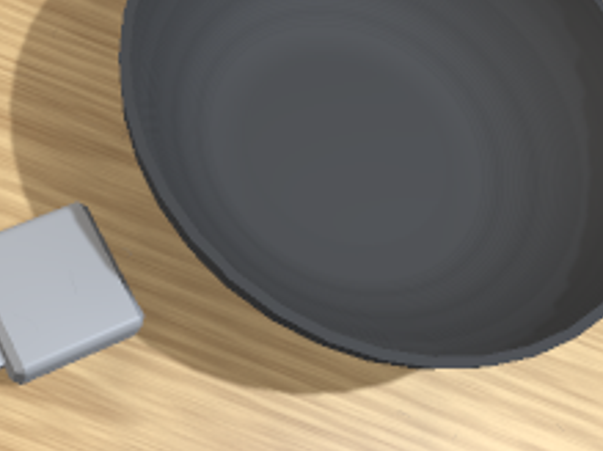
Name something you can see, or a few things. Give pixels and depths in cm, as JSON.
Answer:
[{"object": "charger", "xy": [39, 295], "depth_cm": 27.3}, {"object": "bowl", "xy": [392, 116], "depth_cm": 35.0}]

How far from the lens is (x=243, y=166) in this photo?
0.323 meters

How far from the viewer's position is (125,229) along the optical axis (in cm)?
30.5

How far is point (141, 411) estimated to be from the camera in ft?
0.936

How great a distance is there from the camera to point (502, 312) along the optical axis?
31.7cm

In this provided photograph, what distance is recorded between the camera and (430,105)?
1.172ft
